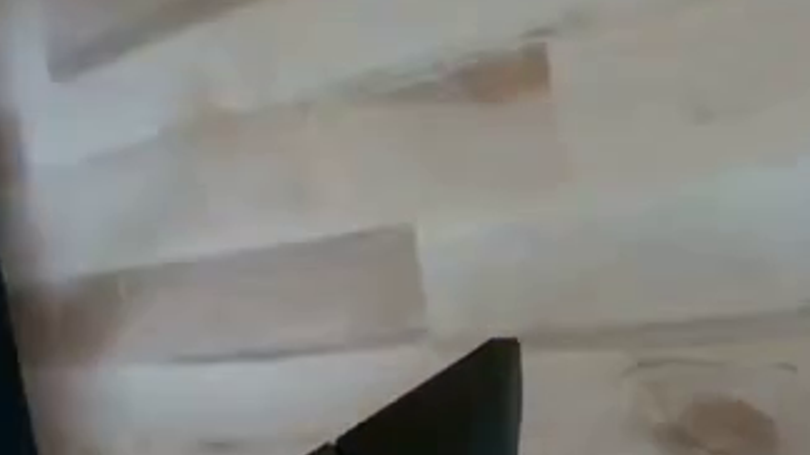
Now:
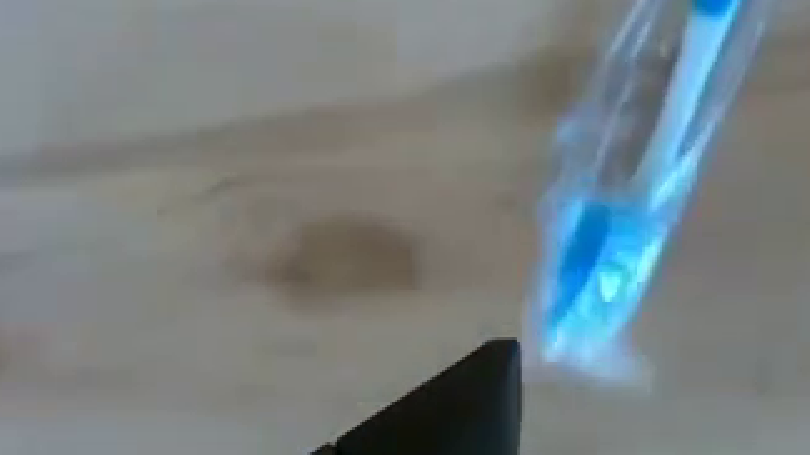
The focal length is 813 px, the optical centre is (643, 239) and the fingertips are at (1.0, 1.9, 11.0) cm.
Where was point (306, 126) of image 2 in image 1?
[706, 327]
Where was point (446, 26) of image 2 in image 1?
out of view
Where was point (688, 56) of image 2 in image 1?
out of view
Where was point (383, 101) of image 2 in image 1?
[767, 313]
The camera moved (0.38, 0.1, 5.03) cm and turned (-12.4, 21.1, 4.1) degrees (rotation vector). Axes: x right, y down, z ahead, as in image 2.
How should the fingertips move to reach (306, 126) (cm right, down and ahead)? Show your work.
Match in image 1: (706, 327)
Lens distortion: small
Corrected for the turn = (706, 327) rotated by (12.4, -21.1, -4.1) degrees = (399, 155)
Shift in x = 399 - 306 = 93 px
Pixels from centre = 399 - 643 = -244 px
Depth = (focal length * move right - pixels from centre * move ahead) / shift = (813 * 0.38 - (-244) * 5.03) / 93 = (308.94 - (-1227.32)) / 93 = 1536.26 / 93 = 16.5 cm
Right of the camera = (x - centre x) * depth / focal length = (306 - 643) * 16.5 / 813 = -6.8 cm
Down from the camera = (y - centre y) * depth / focal length = (126 - 239) * 16.5 / 813 = -2.3 cm
From the fingertips = (right, down, depth) - fingertips = (-6.8, -2.3, 16.5) - (1.0, 1.9, 11.0) = (-7.8, -4.2, 5.5) cm
Would closing now pinch that exact spot? no
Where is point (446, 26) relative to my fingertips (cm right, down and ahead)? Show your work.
Match in image 1: out of view, so can't triangulate
Estimated depth: about 14.6 cm
Right of the camera = (x - centre x) * depth / focal length = (446 - 643) * 14.6 / 813 = -3.5 cm
Down from the camera = (y - centre y) * depth / focal length = (26 - 239) * 14.6 / 813 = -3.8 cm
From the fingertips = (right, down, depth) - fingertips = (-3.5, -3.8, 14.6) - (1.0, 1.9, 11.0) = (-4.5, -5.7, 3.6) cm
Would closing now pinch that exact spot? no
